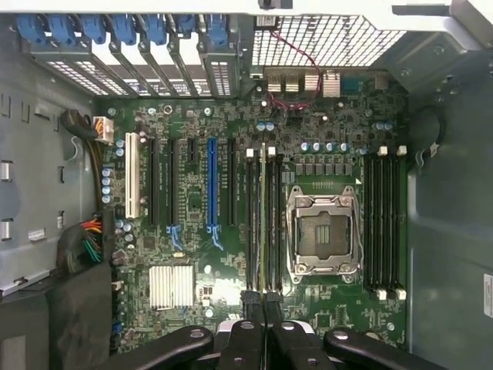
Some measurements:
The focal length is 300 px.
How broad is the CPU socket? I need it in centimetres. -> 7.6
What's the depth of the CPU socket in this frame? I need it in centimetres. -> 31.8
